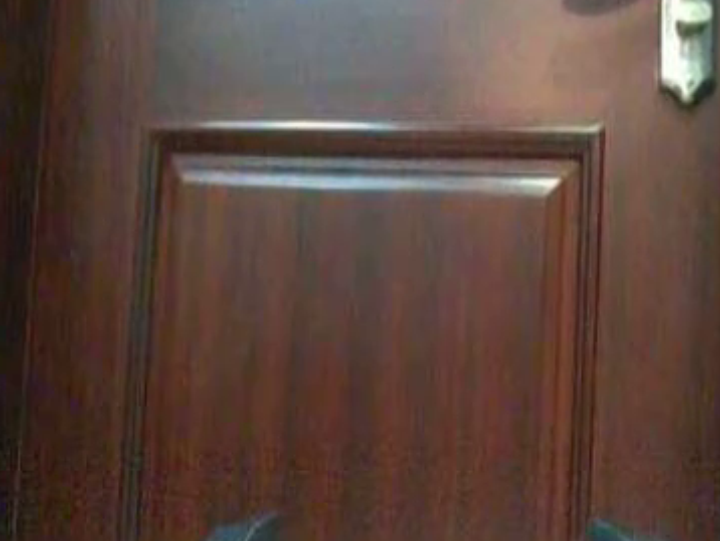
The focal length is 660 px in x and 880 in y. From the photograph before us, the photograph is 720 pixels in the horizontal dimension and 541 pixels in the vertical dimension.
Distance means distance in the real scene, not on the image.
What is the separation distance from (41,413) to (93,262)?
0.124 m

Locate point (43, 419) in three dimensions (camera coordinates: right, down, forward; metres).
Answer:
(-0.314, 0.112, 0.666)

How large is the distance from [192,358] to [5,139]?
23.6 cm

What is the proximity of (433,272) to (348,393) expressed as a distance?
0.114m

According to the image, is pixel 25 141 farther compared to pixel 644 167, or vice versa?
pixel 25 141

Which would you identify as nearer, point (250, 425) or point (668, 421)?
point (668, 421)

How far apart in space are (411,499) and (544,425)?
0.420 ft

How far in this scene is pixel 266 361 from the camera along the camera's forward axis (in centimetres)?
62.3

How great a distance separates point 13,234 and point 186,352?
0.623ft

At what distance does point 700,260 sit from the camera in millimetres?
540

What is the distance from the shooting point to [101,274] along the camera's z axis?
2.195 ft

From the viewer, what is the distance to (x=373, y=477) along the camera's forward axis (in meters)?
0.589

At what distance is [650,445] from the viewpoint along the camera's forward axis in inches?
21.09

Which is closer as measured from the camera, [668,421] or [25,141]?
[668,421]

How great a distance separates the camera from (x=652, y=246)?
55.1cm

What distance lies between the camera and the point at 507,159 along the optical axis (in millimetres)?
589

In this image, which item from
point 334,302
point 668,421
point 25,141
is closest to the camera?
point 668,421

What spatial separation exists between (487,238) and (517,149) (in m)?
0.066

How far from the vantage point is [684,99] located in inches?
21.77

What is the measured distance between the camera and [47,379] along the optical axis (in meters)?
0.670

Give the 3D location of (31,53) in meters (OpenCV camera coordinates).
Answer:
(-0.326, -0.161, 0.681)

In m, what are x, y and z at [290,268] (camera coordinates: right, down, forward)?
(-0.064, -0.001, 0.627)

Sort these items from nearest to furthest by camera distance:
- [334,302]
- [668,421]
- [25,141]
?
[668,421] < [334,302] < [25,141]
